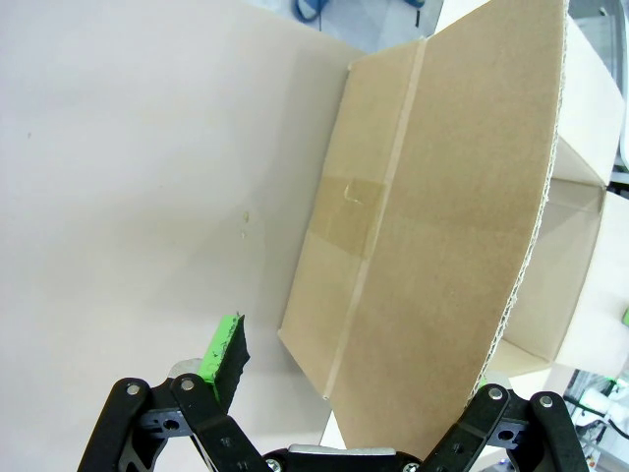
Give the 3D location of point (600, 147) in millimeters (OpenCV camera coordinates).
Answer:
(328, -108, 305)

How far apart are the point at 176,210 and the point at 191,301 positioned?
0.08m

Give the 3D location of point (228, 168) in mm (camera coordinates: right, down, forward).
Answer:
(-69, -58, 275)

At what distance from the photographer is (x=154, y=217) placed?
0.26m

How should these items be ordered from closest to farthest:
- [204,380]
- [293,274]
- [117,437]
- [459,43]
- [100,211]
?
[117,437] → [204,380] → [459,43] → [100,211] → [293,274]

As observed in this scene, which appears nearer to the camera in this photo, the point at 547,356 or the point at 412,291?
the point at 412,291

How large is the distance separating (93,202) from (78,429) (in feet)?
0.74

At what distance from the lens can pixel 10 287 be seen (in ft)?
0.71

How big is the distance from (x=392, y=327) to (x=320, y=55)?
24.0cm

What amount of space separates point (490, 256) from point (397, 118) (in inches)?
4.82

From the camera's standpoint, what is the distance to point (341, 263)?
239mm

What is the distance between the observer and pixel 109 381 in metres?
0.27

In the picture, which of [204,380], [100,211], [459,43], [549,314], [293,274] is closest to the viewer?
[204,380]

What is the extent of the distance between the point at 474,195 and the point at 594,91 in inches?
12.60

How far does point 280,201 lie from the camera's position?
0.30 meters

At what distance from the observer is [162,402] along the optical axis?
0.286ft

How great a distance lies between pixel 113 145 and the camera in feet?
0.77

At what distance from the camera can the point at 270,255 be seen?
30.6cm

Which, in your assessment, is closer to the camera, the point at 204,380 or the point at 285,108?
the point at 204,380

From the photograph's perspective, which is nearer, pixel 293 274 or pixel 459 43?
pixel 459 43

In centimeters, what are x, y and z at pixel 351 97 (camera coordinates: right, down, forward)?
(2.9, -11.5, 27.1)

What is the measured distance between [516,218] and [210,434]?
0.351 feet

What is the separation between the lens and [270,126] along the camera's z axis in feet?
0.92
